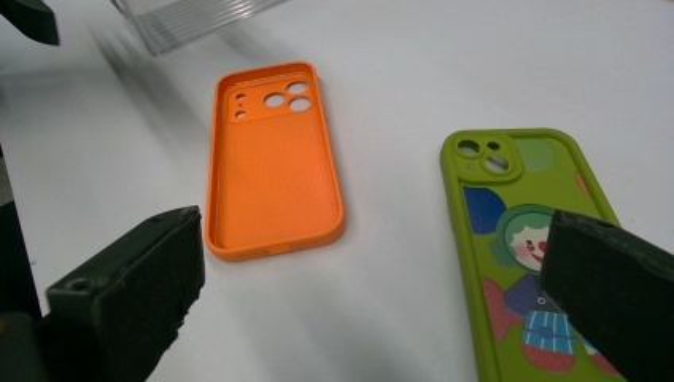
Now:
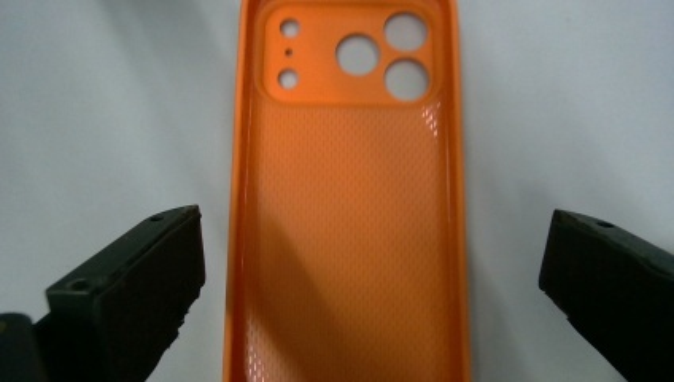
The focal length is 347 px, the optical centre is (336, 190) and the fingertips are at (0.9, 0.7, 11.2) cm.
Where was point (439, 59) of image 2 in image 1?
[313, 92]
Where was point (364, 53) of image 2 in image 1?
[278, 99]
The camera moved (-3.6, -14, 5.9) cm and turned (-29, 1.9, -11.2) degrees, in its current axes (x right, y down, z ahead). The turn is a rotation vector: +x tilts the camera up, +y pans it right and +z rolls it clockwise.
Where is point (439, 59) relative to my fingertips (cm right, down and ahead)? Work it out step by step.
Match in image 1: (313, 92)
Lens distortion: small
With the camera's turn undone = (313, 92) rotated by (29, -1.9, 11.2) degrees = (339, -159)
Disparity in y = -159 - 59 = -218 px
Pixels from centre = -159 - 190 = -349 px
Depth = (focal length * move down - pixels from centre * move ahead) / disparity = (347 * (-14) - (-349) * 5.9) / (-218) = (-4858 - (-2059.1)) / (-218) = -2798.9 / (-218) = 12.8 cm
Right of the camera = (x - centre x) * depth / focal length = (439 - 336) * 12.8 / 347 = 3.8 cm
Down from the camera = (y - centre y) * depth / focal length = (59 - 190) * 12.8 / 347 = -4.8 cm
Offset = (right, down, depth) - fingertips = (3.8, -4.8, 12.8) - (0.9, 0.7, 11.2) = (2.9, -5.5, 1.6) cm
If I closed now, would that point be between the fingertips? no
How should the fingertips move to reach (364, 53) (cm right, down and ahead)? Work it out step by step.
Match in image 1: (278, 99)
Lens distortion: small
With the camera's turn undone = (278, 99) rotated by (29, -1.9, 11.2) degrees = (291, -159)
Disparity in y = -159 - 53 = -212 px
Pixels from centre = -159 - 190 = -349 px
Depth = (focal length * move down - pixels from centre * move ahead) / disparity = (347 * (-14) - (-349) * 5.9) / (-212) = (-4858 - (-2059.1)) / (-212) = -2798.9 / (-212) = 13.2 cm
Right of the camera = (x - centre x) * depth / focal length = (364 - 336) * 13.2 / 347 = 1.1 cm
Down from the camera = (y - centre y) * depth / focal length = (53 - 190) * 13.2 / 347 = -5.2 cm
Offset = (right, down, depth) - fingertips = (1.1, -5.2, 13.2) - (0.9, 0.7, 11.2) = (0.2, -5.9, 2.0) cm
If I closed now, would that point be between the fingertips? no
